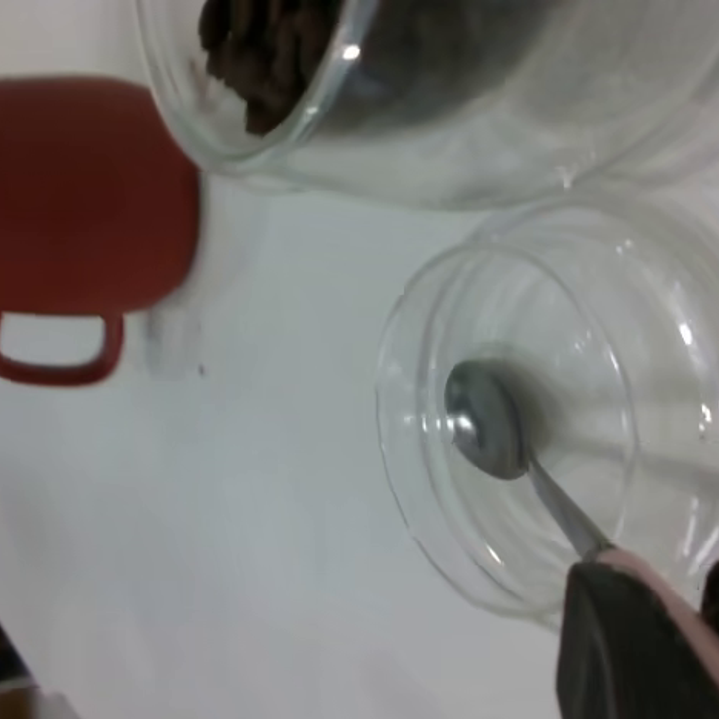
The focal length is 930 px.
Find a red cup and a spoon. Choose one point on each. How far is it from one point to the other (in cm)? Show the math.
Red cup: pixel (57, 192), depth ≈ 32.1 cm
Spoon: pixel (487, 429), depth ≈ 20.7 cm
Difference across the image ≈ 14.5 cm
Depth difference = 32.1 - 20.7 = 11.4 cm
Straight-line distance = sqrt(difference across the image^2 + depth difference^2) = sqrt(14.5^2 + 11.4^2) = 18.4 cm
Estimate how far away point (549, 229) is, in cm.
19.9
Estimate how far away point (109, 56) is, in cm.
42.4
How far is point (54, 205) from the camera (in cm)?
32.1
